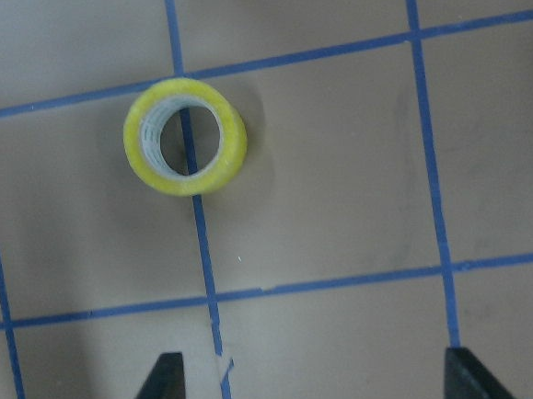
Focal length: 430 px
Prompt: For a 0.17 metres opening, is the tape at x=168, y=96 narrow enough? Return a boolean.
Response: true

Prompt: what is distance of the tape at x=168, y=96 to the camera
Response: ~15.8 inches

